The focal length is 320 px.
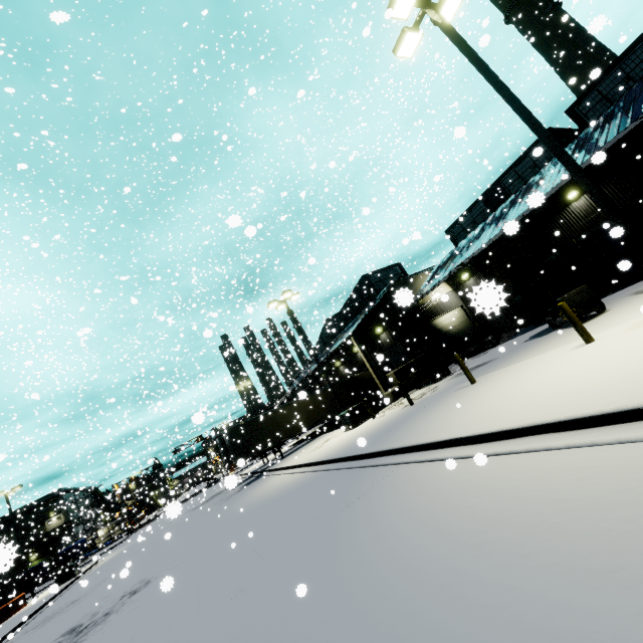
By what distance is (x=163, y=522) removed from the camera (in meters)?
36.5

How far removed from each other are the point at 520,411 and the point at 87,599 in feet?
66.5

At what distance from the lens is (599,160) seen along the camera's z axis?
13.7ft

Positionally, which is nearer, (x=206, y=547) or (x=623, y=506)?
(x=623, y=506)

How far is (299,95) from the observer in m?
4.72

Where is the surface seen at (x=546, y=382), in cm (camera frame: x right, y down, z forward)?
(490, 133, 702)

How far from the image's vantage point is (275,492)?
47.2 feet

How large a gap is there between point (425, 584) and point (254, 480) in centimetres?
2433

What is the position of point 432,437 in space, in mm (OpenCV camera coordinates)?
(2634, 2754, 7629)

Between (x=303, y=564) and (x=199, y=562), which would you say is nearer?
(x=303, y=564)

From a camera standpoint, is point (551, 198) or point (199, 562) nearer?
point (199, 562)

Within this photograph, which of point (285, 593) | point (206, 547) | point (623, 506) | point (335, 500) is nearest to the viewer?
point (623, 506)

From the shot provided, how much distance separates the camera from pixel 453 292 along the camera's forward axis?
28.8 metres

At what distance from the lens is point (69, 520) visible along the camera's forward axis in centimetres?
6794

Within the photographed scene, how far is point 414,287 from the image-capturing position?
27391 millimetres

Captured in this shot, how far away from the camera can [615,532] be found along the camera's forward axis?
2.77 meters

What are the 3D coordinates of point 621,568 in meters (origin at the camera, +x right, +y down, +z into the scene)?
(2.29, 1.88, 2.45)

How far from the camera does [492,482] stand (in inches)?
186

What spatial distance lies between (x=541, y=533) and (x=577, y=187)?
23.3 meters

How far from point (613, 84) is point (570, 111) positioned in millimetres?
2180

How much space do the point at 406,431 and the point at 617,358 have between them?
5710 mm

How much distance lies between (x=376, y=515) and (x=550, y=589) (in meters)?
3.68

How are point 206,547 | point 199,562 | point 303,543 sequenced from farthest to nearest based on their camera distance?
point 206,547 → point 199,562 → point 303,543
